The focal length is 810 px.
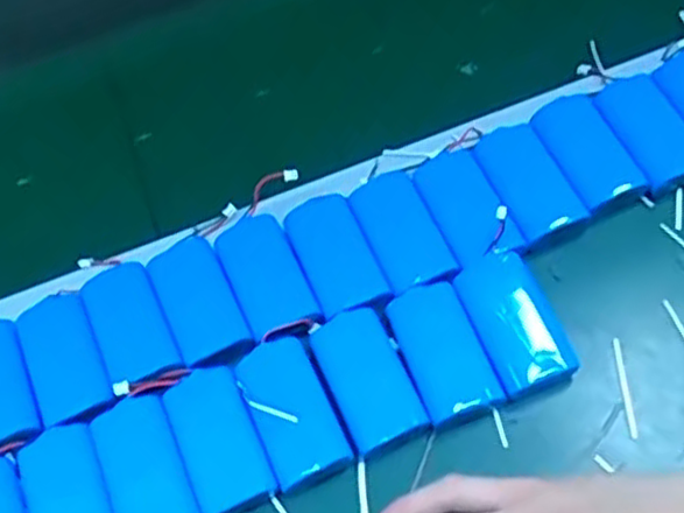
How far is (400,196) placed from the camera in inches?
17.22

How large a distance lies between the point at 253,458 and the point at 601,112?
0.862 feet

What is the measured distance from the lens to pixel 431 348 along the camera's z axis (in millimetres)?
397

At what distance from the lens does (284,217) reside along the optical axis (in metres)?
0.439

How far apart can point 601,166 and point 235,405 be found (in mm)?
227

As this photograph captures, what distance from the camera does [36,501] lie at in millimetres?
378

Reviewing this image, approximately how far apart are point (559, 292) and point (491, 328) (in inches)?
1.75

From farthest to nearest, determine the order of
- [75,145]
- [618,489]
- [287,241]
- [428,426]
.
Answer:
[75,145]
[287,241]
[428,426]
[618,489]

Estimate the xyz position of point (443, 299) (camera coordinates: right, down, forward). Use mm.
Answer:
(51, 21, 405)

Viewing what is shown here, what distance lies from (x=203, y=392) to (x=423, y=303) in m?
0.117

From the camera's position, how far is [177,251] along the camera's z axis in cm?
43.7

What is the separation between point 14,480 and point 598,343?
290mm

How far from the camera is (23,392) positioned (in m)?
0.403

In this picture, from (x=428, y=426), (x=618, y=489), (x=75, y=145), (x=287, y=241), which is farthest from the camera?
(x=75, y=145)

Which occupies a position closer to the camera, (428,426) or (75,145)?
(428,426)

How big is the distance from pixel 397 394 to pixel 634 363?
0.117m

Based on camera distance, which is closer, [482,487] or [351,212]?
[482,487]

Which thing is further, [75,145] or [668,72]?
[75,145]

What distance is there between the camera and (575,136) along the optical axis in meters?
0.441

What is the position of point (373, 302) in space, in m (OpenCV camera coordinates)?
(0.016, 0.023, 0.410)

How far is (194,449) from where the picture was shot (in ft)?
1.248

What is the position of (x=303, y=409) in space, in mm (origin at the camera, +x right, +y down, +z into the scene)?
(-18, 73, 386)

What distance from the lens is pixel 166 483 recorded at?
0.373m
